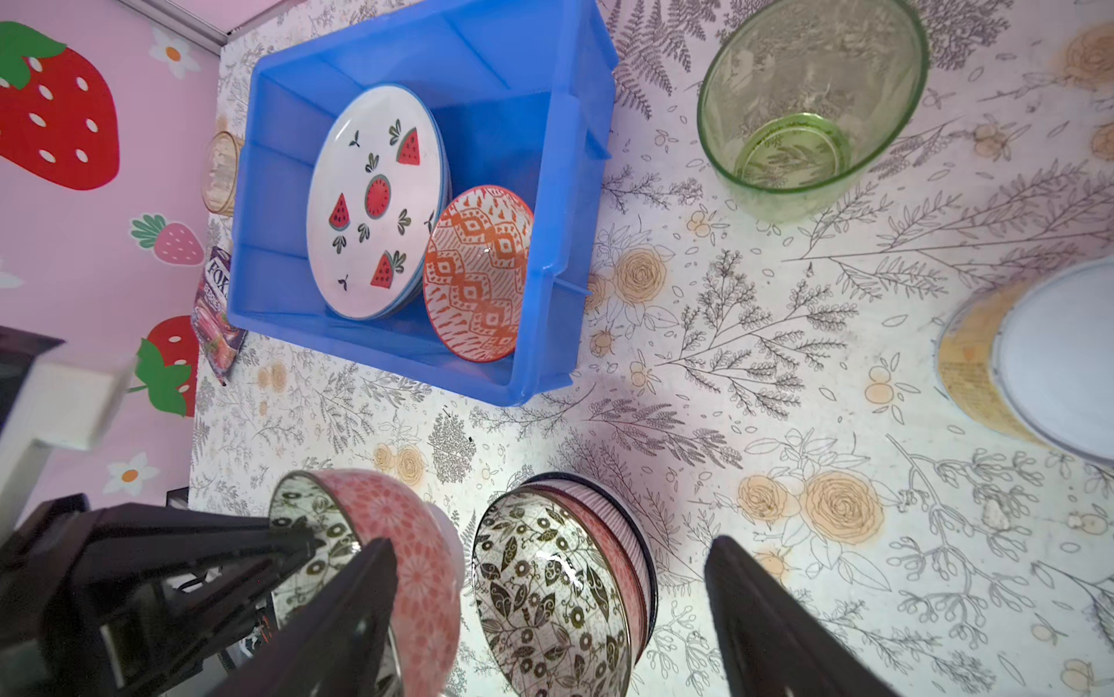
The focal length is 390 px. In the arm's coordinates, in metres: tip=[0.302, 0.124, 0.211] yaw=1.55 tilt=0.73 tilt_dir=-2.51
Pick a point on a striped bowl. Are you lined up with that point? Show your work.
Striped bowl: at (639, 543)
Going straight down, the gripper lands at: (684, 440)
Error right in the image ≈ -0.019 m
Error up in the image ≈ -0.049 m
Image right, in the arm's axes = (cos(yaw), sin(yaw)) = (cos(1.55), sin(1.55)) = (0.021, 1.000)
Image up, in the arm's axes = (-sin(yaw), cos(yaw)) = (-1.000, 0.021)
Move = error right × image right + error up × image up = -0.019 × (0.021, 1.000) + (-0.049) × (-1.000, 0.021) = (0.049, -0.020) m
Target = tip + move = (0.302, 0.124) + (0.049, -0.020) = (0.351, 0.104) m
Distance to move = √(0.049² + (-0.020)²) = 0.053 m
Lined up (within 0.02 m)? 0.053 ≥ 0.02, so no
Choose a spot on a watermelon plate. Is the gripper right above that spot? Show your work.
Watermelon plate: at (376, 199)
Going straight down, the gripper lands at: (684, 440)
Error right in the image ≈ -0.275 m
Error up in the image ≈ 0.204 m
Image right, in the arm's axes = (cos(yaw), sin(yaw)) = (cos(1.55), sin(1.55)) = (0.021, 1.000)
Image up, in the arm's axes = (-sin(yaw), cos(yaw)) = (-1.000, 0.021)
Move = error right × image right + error up × image up = -0.275 × (0.021, 1.000) + 0.204 × (-1.000, 0.021) = (-0.210, -0.271) m
Target = tip + move = (0.302, 0.124) + (-0.210, -0.271) = (0.092, -0.147) m
Distance to move = √((-0.210)² + (-0.271)²) = 0.343 m
Lined up (within 0.02 m)? 0.343 ≥ 0.02, so no
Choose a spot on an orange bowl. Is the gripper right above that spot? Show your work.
Orange bowl: at (479, 272)
Going straight down, the gripper lands at: (684, 440)
Error right in the image ≈ -0.158 m
Error up in the image ≈ 0.125 m
Image right, in the arm's axes = (cos(yaw), sin(yaw)) = (cos(1.55), sin(1.55)) = (0.021, 1.000)
Image up, in the arm's axes = (-sin(yaw), cos(yaw)) = (-1.000, 0.021)
Move = error right × image right + error up × image up = -0.158 × (0.021, 1.000) + 0.125 × (-1.000, 0.021) = (-0.128, -0.155) m
Target = tip + move = (0.302, 0.124) + (-0.128, -0.155) = (0.174, -0.031) m
Distance to move = √((-0.128)² + (-0.155)²) = 0.201 m
Lined up (within 0.02 m)? 0.201 ≥ 0.02, so no
